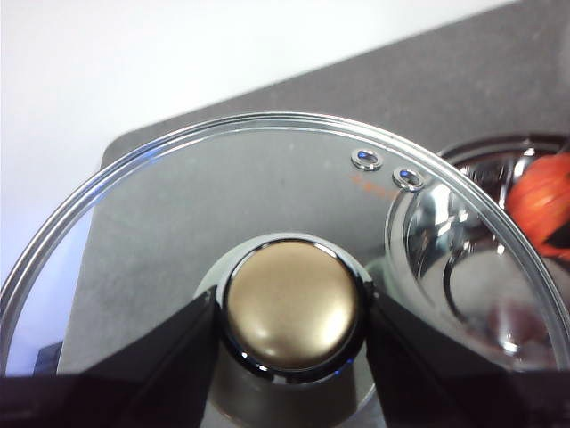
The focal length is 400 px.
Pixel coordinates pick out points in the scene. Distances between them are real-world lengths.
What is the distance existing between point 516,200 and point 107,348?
1.688ft

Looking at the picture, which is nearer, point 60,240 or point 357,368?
point 357,368

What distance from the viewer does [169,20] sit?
0.697m

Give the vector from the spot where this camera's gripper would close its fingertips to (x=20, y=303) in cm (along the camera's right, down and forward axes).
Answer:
(-11.3, 1.0, 3.7)

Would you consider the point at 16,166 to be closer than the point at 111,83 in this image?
No

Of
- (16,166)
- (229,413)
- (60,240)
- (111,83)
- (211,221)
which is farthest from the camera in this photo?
(16,166)

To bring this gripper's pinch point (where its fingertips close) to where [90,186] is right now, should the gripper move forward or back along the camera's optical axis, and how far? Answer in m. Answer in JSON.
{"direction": "forward", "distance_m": 0.046}

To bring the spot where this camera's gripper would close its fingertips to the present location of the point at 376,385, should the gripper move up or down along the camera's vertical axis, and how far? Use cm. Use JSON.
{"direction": "down", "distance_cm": 2.0}

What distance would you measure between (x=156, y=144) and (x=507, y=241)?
16.5cm

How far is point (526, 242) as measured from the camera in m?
0.174

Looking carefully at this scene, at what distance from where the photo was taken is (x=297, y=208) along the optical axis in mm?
521

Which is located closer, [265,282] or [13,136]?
[265,282]

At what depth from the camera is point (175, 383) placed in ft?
0.290

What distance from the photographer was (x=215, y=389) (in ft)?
0.381

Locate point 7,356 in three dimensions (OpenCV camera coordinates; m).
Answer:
(-0.113, 0.056, 0.161)

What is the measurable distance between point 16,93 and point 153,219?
36.9cm

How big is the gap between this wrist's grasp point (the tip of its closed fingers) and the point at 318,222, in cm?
35.9

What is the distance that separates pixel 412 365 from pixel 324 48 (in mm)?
775

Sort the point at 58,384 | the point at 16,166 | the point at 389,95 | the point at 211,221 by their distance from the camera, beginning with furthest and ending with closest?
the point at 16,166 > the point at 389,95 > the point at 211,221 > the point at 58,384

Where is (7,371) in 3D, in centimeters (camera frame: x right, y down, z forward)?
(-11.4, 6.3, 16.3)

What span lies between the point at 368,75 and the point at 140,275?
21.07 inches

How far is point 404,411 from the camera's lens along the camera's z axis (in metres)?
0.093

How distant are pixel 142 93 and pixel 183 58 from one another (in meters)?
0.109

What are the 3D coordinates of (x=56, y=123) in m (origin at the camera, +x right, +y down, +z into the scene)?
(-0.463, -0.179, 0.801)

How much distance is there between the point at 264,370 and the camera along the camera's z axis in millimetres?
103

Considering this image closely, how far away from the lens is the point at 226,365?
11.6cm

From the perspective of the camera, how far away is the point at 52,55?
27.74 inches
